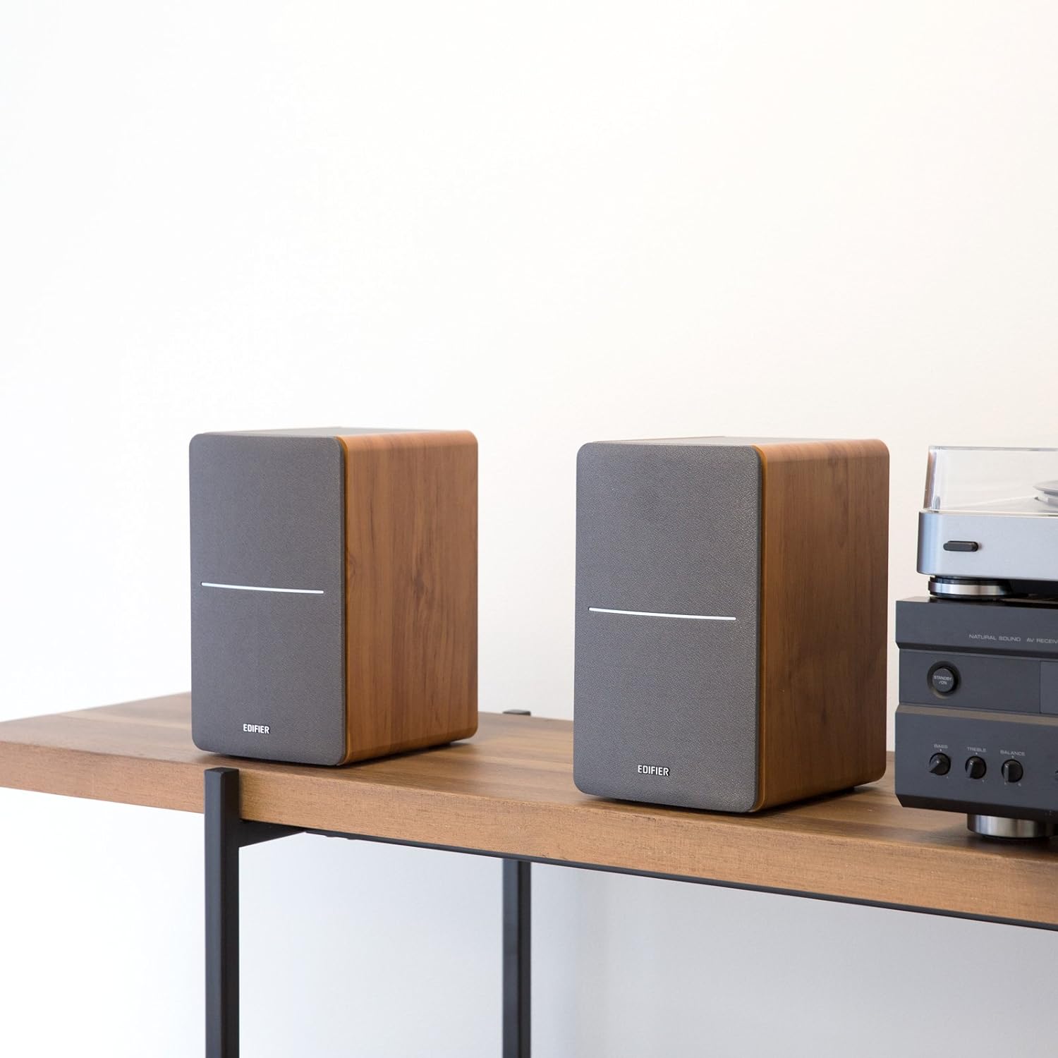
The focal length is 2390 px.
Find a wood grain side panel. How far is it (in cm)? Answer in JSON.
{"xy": [821, 618], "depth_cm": 157.6}
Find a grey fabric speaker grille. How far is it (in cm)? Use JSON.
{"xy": [669, 660], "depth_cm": 154.5}
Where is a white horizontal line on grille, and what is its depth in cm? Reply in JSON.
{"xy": [662, 615], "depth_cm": 154.6}
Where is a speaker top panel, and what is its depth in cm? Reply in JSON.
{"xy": [723, 442], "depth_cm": 157.2}
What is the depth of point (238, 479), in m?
1.729
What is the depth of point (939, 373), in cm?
192.5
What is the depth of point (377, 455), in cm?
172.5
